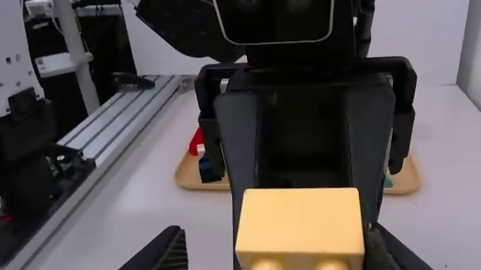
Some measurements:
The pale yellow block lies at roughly 8.6 cm from the camera.
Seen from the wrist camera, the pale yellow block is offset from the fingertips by 0.7 cm right.
